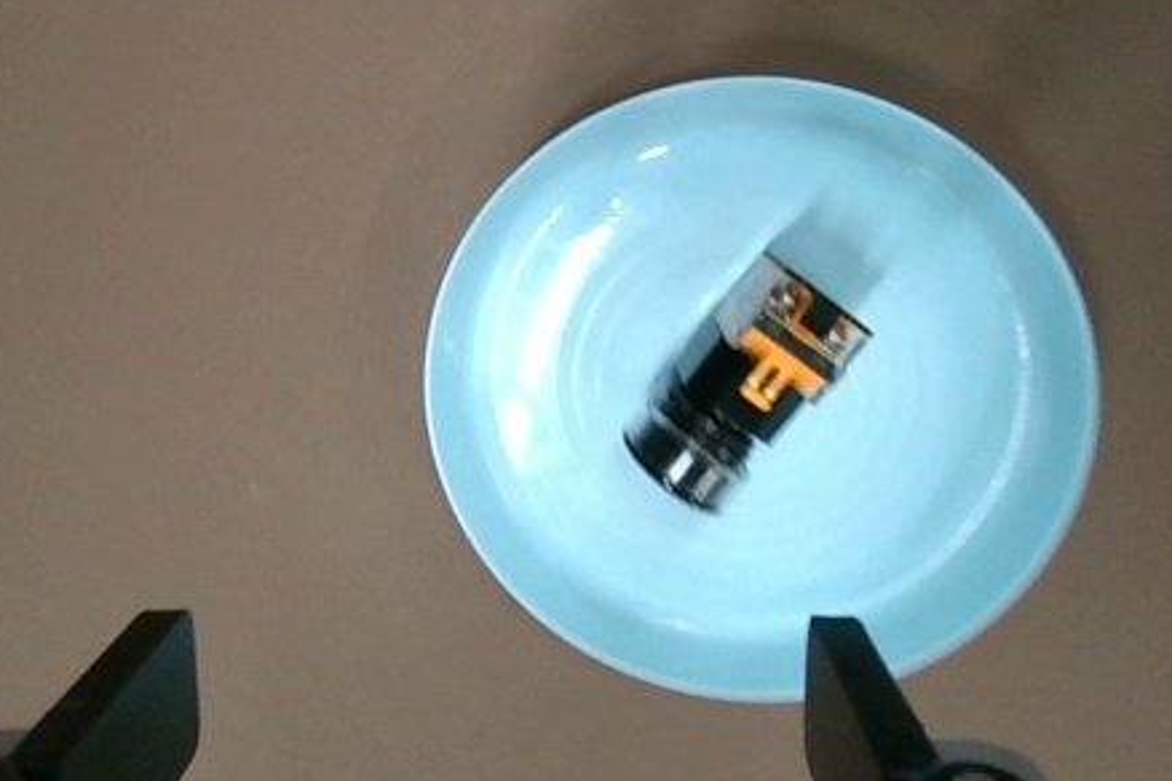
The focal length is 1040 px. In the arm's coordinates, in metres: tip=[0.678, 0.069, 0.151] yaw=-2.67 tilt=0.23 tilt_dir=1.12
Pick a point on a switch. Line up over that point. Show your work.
Switch: at (753, 389)
Going straight down, the gripper lands at: (625, 381)
Offset right in the image: about 0.037 m
Offset up in the image: about 0.011 m
Image right, in the arm's axes = (cos(yaw), sin(yaw)) = (cos(-2.67), sin(-2.67)) = (-0.891, -0.454)
Image up, in the arm's axes = (-sin(yaw), cos(yaw)) = (0.454, -0.891)
Move = offset right * image right + offset up * image up = 0.037 * (-0.891, -0.454) + 0.011 * (0.454, -0.891) = (-0.028, -0.027) m
Goal = tip + move = (0.678, 0.069) + (-0.028, -0.027) = (0.650, 0.042) m
Distance to move = sqrt((-0.028)^2 + (-0.027)^2) = 0.039 m
Lined up already (within 0.02 m)? 0.039 >= 0.02, so no
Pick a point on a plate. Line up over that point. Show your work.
Plate: at (563, 434)
Going straight down, the gripper lands at: (625, 381)
Offset right in the image: about -0.019 m
Offset up in the image: about -0.017 m
Image right, in the arm's axes = (cos(yaw), sin(yaw)) = (cos(-2.67), sin(-2.67)) = (-0.891, -0.454)
Image up, in the arm's axes = (-sin(yaw), cos(yaw)) = (0.454, -0.891)
Move = offset right * image right + offset up * image up = -0.019 * (-0.891, -0.454) + (-0.017) * (0.454, -0.891) = (0.009, 0.024) m
Goal = tip + move = (0.678, 0.069) + (0.009, 0.024) = (0.687, 0.093) m
Distance to move = sqrt(0.009^2 + 0.024^2) = 0.026 m
Lined up already (within 0.02 m)? 0.026 >= 0.02, so no
